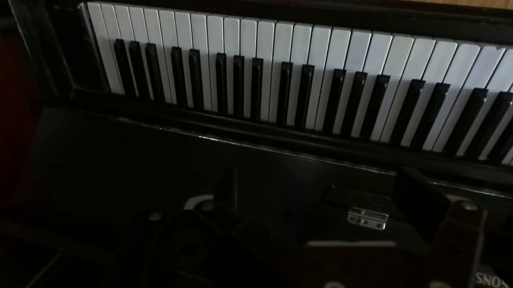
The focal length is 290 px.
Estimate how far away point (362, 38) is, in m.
0.353
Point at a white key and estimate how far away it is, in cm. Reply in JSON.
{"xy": [341, 34], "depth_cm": 35.8}
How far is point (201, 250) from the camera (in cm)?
11.6
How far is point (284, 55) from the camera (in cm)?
39.0
